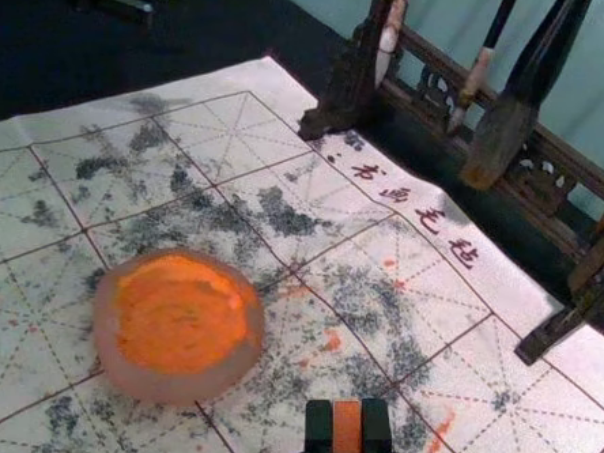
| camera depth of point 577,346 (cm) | 34 |
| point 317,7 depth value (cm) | 62 |
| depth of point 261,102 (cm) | 49 |
